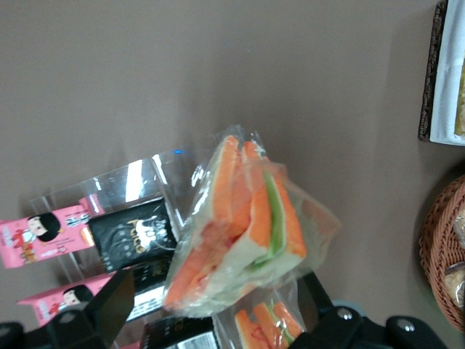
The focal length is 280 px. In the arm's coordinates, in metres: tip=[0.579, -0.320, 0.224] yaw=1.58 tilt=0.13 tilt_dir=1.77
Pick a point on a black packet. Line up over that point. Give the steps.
Black packet: pixel (165, 332)
Where the gripper would land: (217, 269)
Error right in the picture: about -0.048 m
Error up in the picture: about -0.106 m
Picture right, in the arm's axes = (cos(yaw), sin(yaw)) = (cos(1.58), sin(1.58)) = (-0.009, 1.000)
Picture up, in the arm's axes = (-sin(yaw), cos(yaw)) = (-1.000, -0.009)
Move = error right * picture right + error up * picture up = -0.048 * (-0.009, 1.000) + (-0.106) * (-1.000, -0.009) = (0.106, -0.047) m
Target = tip + move = (0.579, -0.320) + (0.106, -0.047) = (0.685, -0.367) m
Distance to move = sqrt(0.106^2 + (-0.047)^2) = 0.116 m
Lined up already (within 0.02 m)? 0.116 >= 0.02, so no
